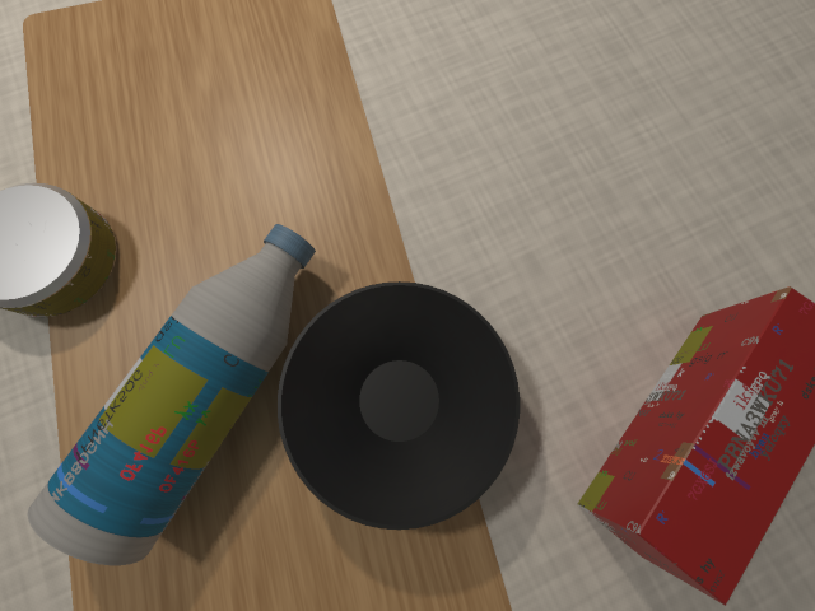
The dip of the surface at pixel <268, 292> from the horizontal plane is 43 degrees.
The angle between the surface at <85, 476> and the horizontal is 8 degrees.
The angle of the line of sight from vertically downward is 14 degrees.
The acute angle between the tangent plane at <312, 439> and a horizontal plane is 47 degrees.
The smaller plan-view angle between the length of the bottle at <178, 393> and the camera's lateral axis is 60 degrees.
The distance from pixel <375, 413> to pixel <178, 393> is 116 mm.
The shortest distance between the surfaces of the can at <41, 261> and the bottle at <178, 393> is 73 mm.
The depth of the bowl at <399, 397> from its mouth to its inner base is 42 mm.
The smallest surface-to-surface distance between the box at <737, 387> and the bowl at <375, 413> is 60 mm.
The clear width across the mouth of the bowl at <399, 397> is 132 mm.
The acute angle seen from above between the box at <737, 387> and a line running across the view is 51 degrees.
